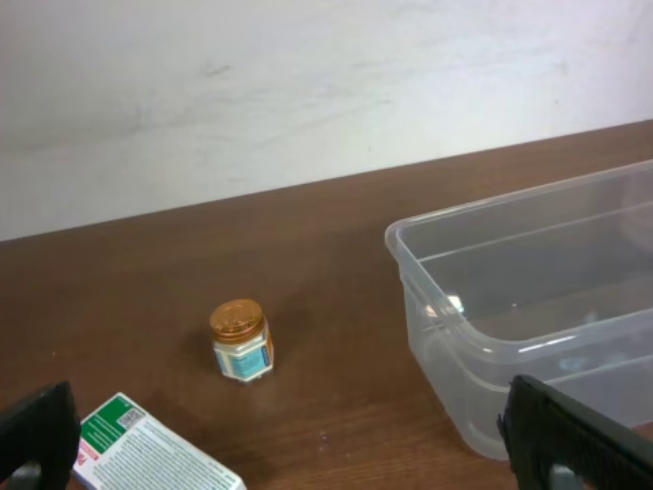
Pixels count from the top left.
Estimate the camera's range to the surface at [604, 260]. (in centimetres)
36.5 centimetres
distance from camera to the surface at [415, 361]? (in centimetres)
33.2 centimetres
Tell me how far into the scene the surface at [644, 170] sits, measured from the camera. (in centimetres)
33.1 centimetres
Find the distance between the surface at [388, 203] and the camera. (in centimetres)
55.2 centimetres
